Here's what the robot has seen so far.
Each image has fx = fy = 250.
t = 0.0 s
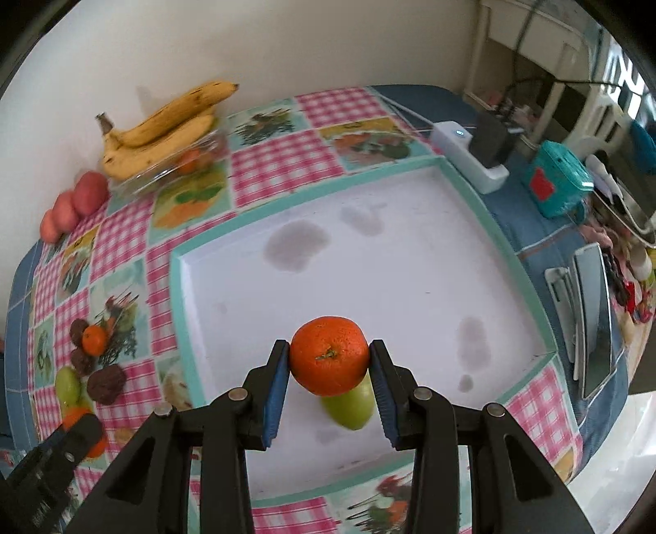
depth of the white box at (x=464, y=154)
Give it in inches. 9.7
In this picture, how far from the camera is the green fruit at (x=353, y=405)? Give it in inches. 5.9
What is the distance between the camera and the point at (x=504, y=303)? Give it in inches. 7.6
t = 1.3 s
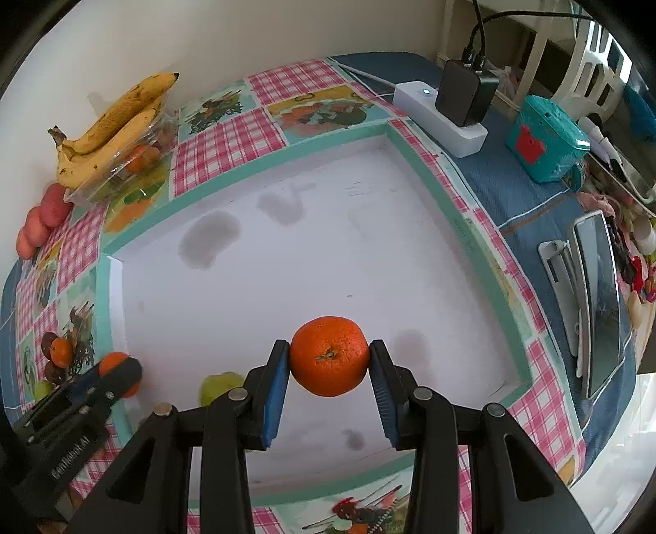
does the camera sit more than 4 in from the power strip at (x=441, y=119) yes
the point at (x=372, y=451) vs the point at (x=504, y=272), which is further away point at (x=504, y=272)
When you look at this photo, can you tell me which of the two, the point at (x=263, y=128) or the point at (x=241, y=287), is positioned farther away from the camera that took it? point at (x=263, y=128)
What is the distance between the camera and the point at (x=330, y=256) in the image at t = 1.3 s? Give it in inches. 6.9
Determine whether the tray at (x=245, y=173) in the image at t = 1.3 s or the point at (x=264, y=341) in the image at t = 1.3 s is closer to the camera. point at (x=264, y=341) in the image at t = 1.3 s
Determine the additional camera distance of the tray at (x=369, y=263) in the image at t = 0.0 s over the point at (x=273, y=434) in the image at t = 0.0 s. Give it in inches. 5.5
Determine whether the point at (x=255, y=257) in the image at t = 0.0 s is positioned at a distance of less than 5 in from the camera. no
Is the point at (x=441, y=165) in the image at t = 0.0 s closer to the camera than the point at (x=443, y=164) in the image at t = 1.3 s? no
